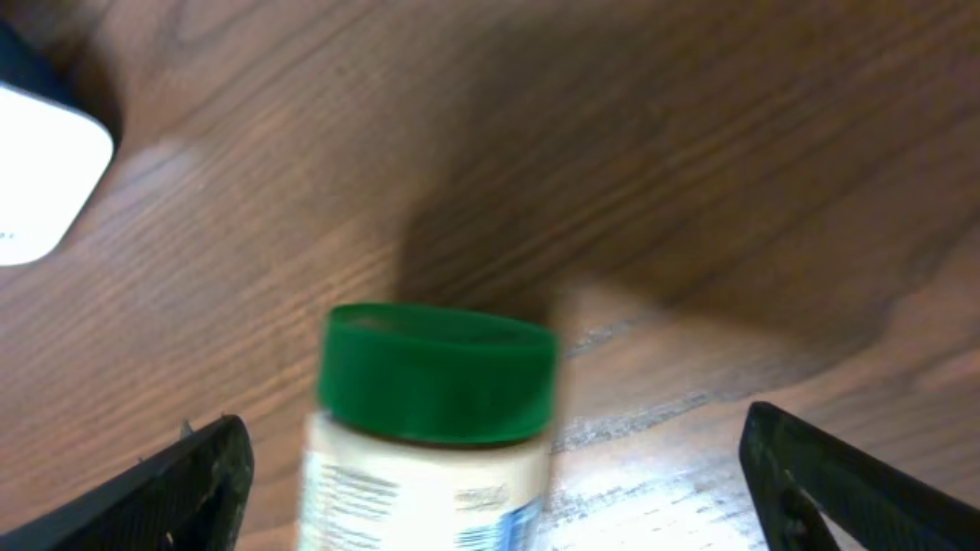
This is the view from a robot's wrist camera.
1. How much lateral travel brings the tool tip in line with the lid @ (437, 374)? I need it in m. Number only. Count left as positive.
0.011
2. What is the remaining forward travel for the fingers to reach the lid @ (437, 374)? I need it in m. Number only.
0.021
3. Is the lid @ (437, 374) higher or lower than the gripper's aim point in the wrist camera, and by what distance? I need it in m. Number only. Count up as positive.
0.003
